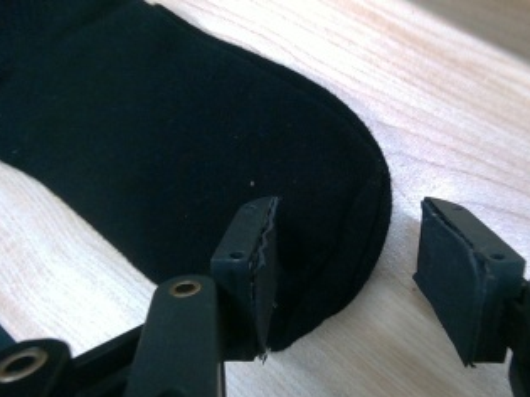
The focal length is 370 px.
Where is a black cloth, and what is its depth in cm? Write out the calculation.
Pixel: (165, 128)
Opposite edges: (109, 240), (221, 42)
Size in pixels = √((221 - 109)² + (240 - 42)²) = 227 px
Physical size ≈ 8.6 cm
Depth = focal length × physical size / size in pixels = 370 × 8.6 / 227 = 14.0 cm
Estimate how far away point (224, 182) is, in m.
0.116
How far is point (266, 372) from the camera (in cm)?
12.0
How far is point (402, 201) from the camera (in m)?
0.122
